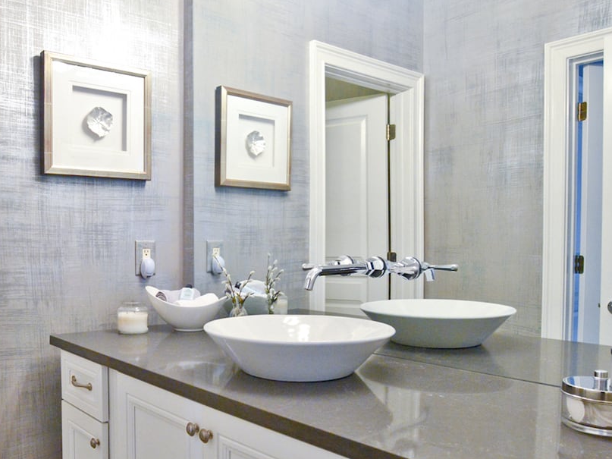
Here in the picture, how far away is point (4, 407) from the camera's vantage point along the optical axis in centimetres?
161

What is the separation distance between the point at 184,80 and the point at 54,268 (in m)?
0.80

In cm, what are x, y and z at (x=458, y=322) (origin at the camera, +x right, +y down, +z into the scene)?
(33, 21, 136)

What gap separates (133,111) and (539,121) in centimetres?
120

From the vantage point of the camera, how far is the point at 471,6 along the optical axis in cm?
137

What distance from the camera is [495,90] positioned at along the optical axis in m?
1.34

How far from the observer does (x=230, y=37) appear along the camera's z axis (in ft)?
6.51

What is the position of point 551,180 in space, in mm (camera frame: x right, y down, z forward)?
(458, -88, 1240)

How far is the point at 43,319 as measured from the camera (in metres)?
1.70

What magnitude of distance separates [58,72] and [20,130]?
212 mm

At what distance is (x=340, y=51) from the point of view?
1634mm

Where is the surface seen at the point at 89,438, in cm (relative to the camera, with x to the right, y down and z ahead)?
(-57, 56, 146)

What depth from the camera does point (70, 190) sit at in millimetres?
1763

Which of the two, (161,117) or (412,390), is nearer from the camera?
(412,390)

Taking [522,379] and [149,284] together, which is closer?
[522,379]

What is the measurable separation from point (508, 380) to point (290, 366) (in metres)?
0.42

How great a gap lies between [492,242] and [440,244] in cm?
11

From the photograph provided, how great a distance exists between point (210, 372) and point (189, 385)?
0.11 meters

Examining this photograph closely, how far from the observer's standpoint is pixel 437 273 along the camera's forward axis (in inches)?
55.0

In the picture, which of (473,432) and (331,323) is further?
(331,323)

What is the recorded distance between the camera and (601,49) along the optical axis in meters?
1.19

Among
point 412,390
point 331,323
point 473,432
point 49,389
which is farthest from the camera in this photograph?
point 49,389

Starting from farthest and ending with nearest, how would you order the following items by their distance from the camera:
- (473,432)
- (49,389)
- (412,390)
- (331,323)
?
(49,389) → (331,323) → (412,390) → (473,432)
